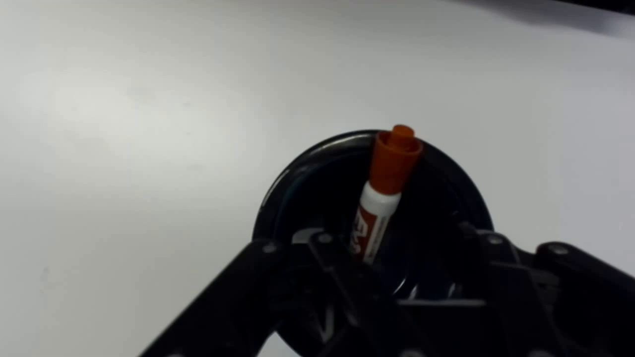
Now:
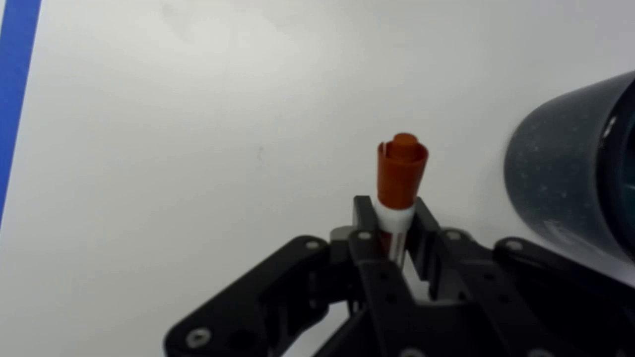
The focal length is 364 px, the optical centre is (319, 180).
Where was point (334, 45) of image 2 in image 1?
[133, 165]
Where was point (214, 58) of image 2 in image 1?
[10, 177]
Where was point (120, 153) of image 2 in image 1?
out of view
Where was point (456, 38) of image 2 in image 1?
[249, 160]
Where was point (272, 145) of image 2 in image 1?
[61, 264]
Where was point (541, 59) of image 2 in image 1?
hidden
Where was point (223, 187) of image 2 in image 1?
[2, 310]
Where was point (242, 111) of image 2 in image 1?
[33, 229]
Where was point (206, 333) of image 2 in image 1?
on the gripper
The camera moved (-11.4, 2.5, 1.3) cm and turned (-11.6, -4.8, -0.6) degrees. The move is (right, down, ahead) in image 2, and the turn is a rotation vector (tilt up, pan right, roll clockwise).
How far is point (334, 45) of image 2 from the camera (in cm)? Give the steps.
Match in image 1: (133, 165)
Lens distortion: small
With the camera's turn undone = (133, 165) rotated by (11.6, 4.8, 0.6) degrees = (166, 90)
Shift in x = 166 − 334 = -168 px
Pixels from centre = 166 − 319 = -153 px
Depth = (focal length × move right − pixels from centre × move ahead) ÷ shift = (364 × (-11.4) − (-153) × 1.3) ÷ (-168) = (-4149.6 − (-198.9)) ÷ (-168) = -3950.7 ÷ (-168) = 23.5 cm
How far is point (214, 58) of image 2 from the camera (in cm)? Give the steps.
Match in image 1: (10, 177)
Lens distortion: small
With the camera's turn undone = (10, 177) rotated by (11.6, 4.8, 0.6) degrees = (53, 102)
Shift in x = 53 − 214 = -161 px
Pixels from centre = 53 − 319 = -266 px
Depth = (focal length × move right − pixels from centre × move ahead) ÷ shift = (364 × (-11.4) − (-266) × 1.3) ÷ (-161) = (-4149.6 − (-345.8)) ÷ (-161) = -3803.8 ÷ (-161) = 23.6 cm
